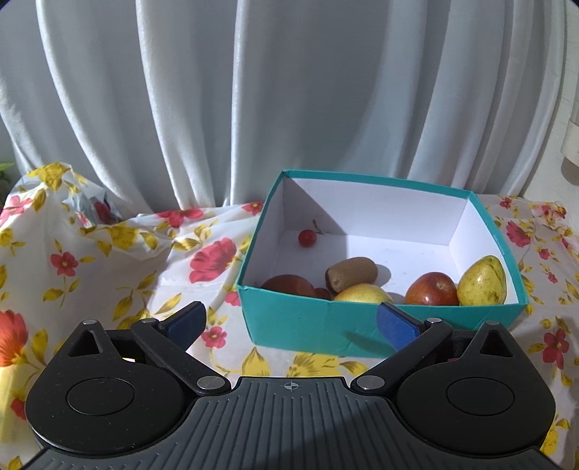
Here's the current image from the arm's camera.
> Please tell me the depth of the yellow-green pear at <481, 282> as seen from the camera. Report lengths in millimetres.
223 millimetres
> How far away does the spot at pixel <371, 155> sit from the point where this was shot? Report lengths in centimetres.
46.1 centimetres
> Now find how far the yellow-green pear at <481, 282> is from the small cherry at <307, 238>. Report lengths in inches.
9.7 inches
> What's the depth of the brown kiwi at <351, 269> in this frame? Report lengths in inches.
12.6 inches
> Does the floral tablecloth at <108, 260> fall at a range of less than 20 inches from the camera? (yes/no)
Yes
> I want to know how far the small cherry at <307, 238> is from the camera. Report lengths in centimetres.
39.4 centimetres
